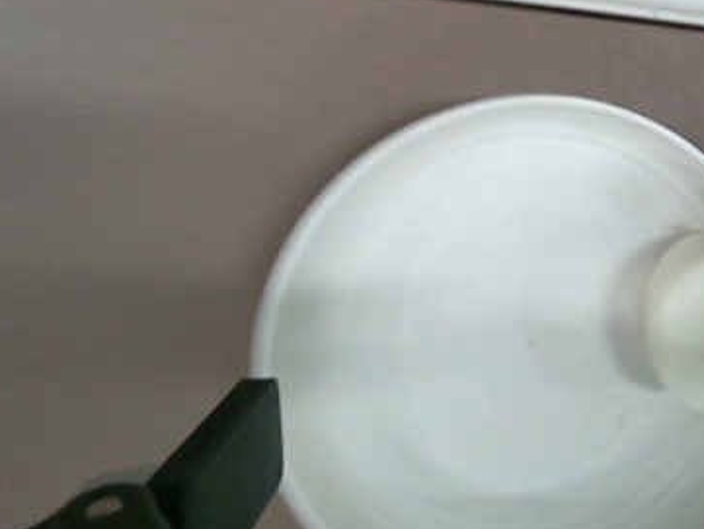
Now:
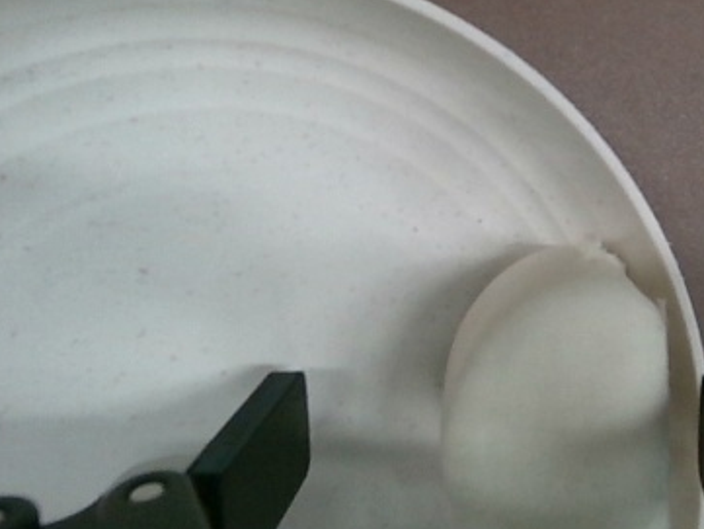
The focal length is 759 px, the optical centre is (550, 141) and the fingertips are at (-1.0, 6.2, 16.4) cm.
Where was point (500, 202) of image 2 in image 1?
[669, 206]
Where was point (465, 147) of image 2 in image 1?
[650, 179]
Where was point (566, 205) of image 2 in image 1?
out of view
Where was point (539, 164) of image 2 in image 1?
[691, 187]
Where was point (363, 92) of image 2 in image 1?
[595, 153]
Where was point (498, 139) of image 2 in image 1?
[668, 174]
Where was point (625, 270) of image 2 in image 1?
out of view
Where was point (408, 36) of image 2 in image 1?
[622, 128]
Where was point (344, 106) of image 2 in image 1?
[585, 160]
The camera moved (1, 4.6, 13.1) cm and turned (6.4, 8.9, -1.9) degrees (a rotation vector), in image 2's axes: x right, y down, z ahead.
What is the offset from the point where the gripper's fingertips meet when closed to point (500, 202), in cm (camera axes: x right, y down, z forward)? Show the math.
In image 1: (669, 206)
Lens distortion: small
Corrected for the turn = (669, 206) rotated by (-6.4, -8.9, 1.9) degrees = (547, 293)
Parallax in y = 293 − 202 = 91 px
Pixels from centre = 293 − 141 = 152 px
Depth = (focal length × move down − pixels from centre × move ahead) ÷ parallax = (759 × 4.6 − 152 × 13.1) ÷ 91 = (3491.4 − 1991.2) ÷ 91 = 1500.2 ÷ 91 = 16.5 cm
Right of the camera = (x − centre x) × depth ÷ focal length = (500 − 550) × 16.5 ÷ 759 = -1.1 cm
Down from the camera = (y − centre y) × depth ÷ focal length = (202 − 141) × 16.5 ÷ 759 = 1.3 cm
Offset = (right, down, depth) − fingertips = (-1.1, 1.3, 16.5) − (-1.0, 6.2, 16.4) = (-0.1, -4.9, 0.1) cm
Between the fingers? no
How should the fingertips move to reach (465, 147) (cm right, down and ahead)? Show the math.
In image 1: (650, 179)
Lens distortion: small
Corrected for the turn = (650, 179) rotated by (-6.4, -8.9, 1.9) degrees = (529, 266)
Parallax in y = 266 − 147 = 119 px
Pixels from centre = 266 − 141 = 125 px
Depth = (focal length × move down − pixels from centre × move ahead) ÷ parallax = (759 × 4.6 − 125 × 13.1) ÷ 119 = (3491.4 − 1637.5) ÷ 119 = 1853.9 ÷ 119 = 15.6 cm
Right of the camera = (x − centre x) × depth ÷ focal length = (465 − 550) × 15.6 ÷ 759 = -1.7 cm
Down from the camera = (y − centre y) × depth ÷ focal length = (147 − 141) × 15.6 ÷ 759 = 0.1 cm
Offset = (right, down, depth) − fingertips = (-1.7, 0.1, 15.6) − (-1.0, 6.2, 16.4) = (-0.7, -6.1, -0.8) cm
Between the fingers? no
